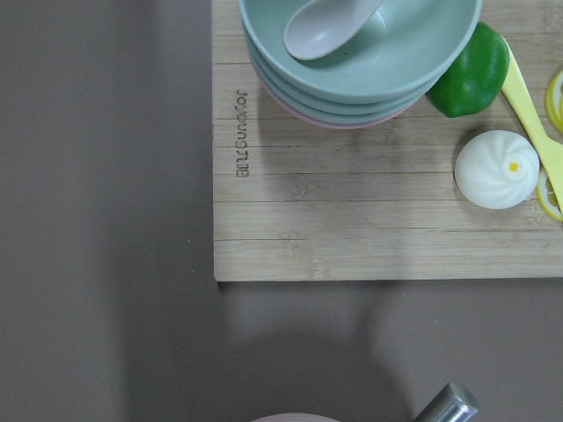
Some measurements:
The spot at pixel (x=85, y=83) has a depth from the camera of 35 centimetres.
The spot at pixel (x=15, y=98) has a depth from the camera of 35 centimetres.
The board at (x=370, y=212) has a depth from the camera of 33 centimetres.
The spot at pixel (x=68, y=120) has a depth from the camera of 35 centimetres.
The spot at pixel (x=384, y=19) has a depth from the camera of 28 centimetres.
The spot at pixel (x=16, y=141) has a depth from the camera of 35 centimetres.
